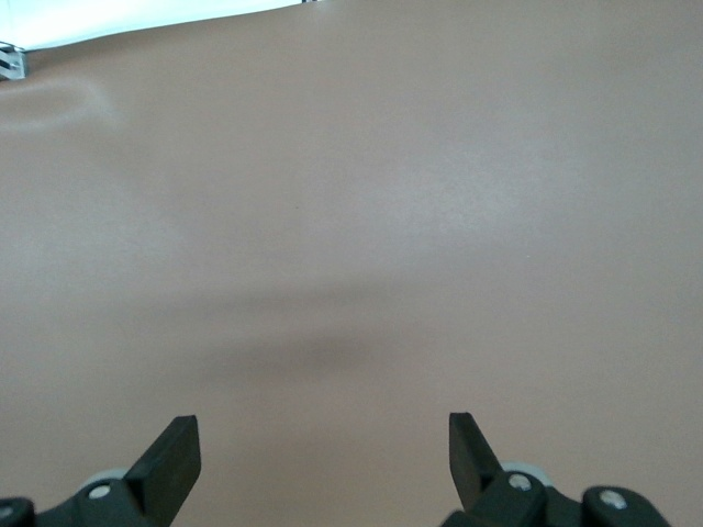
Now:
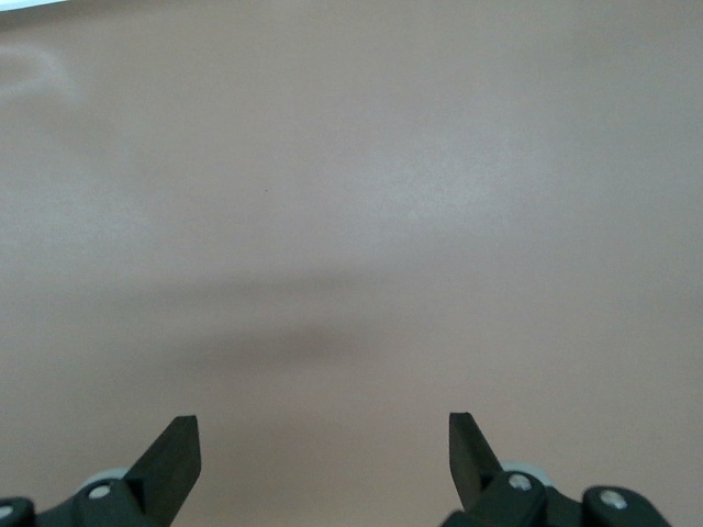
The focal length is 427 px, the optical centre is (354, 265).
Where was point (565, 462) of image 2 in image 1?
[606, 481]
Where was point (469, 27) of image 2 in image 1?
[495, 42]
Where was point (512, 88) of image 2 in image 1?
[540, 99]
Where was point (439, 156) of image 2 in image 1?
[468, 169]
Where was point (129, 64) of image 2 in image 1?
[166, 90]
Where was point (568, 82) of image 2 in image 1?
[598, 92]
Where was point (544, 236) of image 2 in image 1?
[577, 247]
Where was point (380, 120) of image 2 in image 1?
[408, 135]
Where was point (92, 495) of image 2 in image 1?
on the gripper
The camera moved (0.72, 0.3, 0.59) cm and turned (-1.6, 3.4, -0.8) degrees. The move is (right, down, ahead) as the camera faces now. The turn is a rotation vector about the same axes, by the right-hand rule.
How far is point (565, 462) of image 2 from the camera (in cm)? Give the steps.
Match in image 1: (606, 481)
Lens distortion: small
Corrected for the turn = (606, 481) rotated by (1.6, -3.4, 0.8) degrees = (567, 463)
Parallax in x = 567 - 565 = 2 px, too small to triangulate
Depth ≈ 62.7 cm
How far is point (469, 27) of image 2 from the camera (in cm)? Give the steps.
Match in image 1: (495, 42)
Lens distortion: small
Corrected for the turn = (495, 42) rotated by (1.6, -3.4, 0.8) degrees = (472, 33)
Parallax in y = 33 - 27 = 6 px, too small to triangulate
Depth ≈ 57.4 cm
